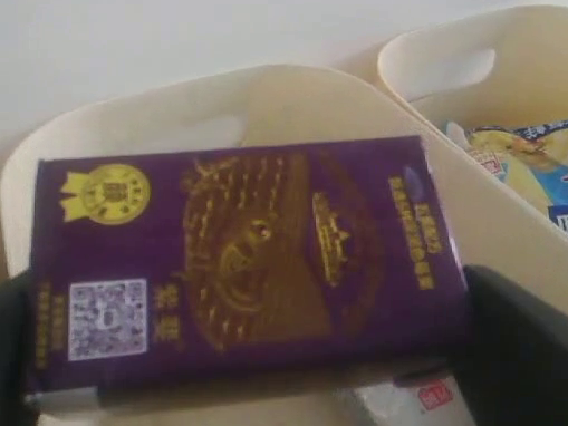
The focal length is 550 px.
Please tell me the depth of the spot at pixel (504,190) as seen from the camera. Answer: Estimated at 22.6 centimetres.
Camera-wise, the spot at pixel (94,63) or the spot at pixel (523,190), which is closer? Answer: Closer: the spot at pixel (94,63)
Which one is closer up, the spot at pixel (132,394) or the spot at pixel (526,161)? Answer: The spot at pixel (132,394) is nearer the lens.
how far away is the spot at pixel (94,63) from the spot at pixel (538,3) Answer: Straight line: 28.7 centimetres.
